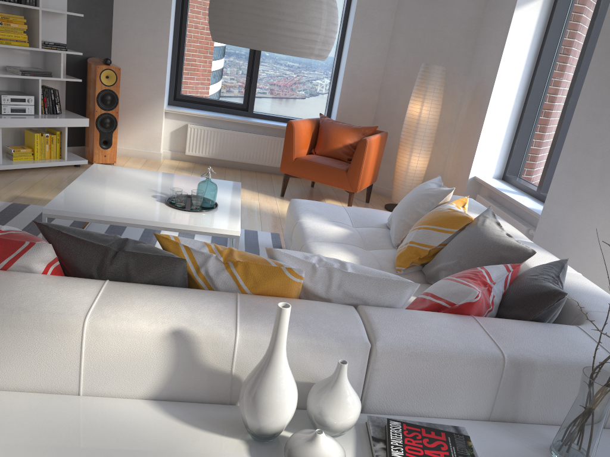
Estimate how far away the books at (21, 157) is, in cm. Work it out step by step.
Endpoints: (6, 157), (33, 158)
Actual size ~ 25.7 cm
Apparent size = sqrt((33 - 6)**2 + (158 - 157)**2) = 27 px
Focal length ~ 530 px
Depth = focal length * actual size / apparent size = 530 * 25.7 / 27 = 504.5 cm
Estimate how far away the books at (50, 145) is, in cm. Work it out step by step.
Endpoints: (50, 132), (50, 158)
Actual size ~ 25.3 cm
Apparent size = 158 - 132 = 26 px
Depth = focal length * actual size / apparent size = 530 * 25.3 / 26 = 515.7 cm
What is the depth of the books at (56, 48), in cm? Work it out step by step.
Endpoints: (41, 46), (67, 48)
Actual size ~ 24.1 cm
Apparent size = sqrt((67 - 41)**2 + (48 - 46)**2) = 26 px
Depth = focal length * actual size / apparent size = 530 * 24.1 / 26 = 491.3 cm
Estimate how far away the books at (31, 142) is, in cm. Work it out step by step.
Endpoints: (33, 130), (34, 159)
Actual size ~ 28.2 cm
Apparent size = sqrt((34 - 33)**2 + (159 - 130)**2) = 29 px
Depth = focal length * actual size / apparent size = 530 * 28.2 / 29 = 515.4 cm
